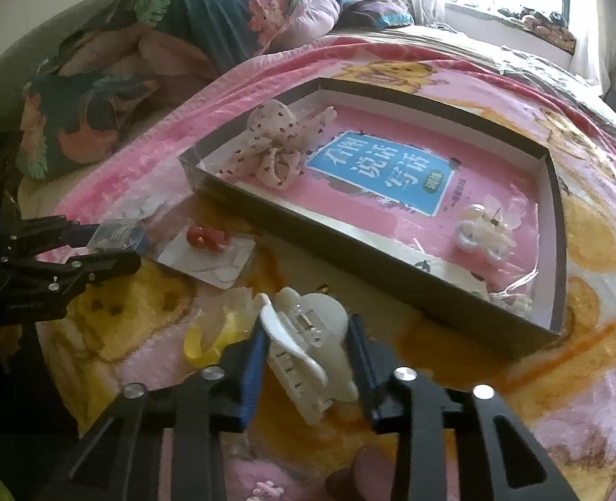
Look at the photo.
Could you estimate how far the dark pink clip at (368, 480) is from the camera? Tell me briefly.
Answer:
Maybe 0.07 m.
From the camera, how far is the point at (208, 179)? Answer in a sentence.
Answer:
That's 0.19 m.
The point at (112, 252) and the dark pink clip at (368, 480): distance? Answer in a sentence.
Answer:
I'd say 0.19 m.
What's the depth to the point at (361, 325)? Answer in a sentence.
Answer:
I'd estimate 0.11 m.
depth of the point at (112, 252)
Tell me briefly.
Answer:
Looks like 0.14 m.
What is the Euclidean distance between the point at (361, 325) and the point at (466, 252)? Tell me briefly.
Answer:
0.10 m
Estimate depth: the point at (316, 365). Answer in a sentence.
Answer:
It's roughly 0.10 m from the lens.
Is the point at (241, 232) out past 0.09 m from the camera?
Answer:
Yes.
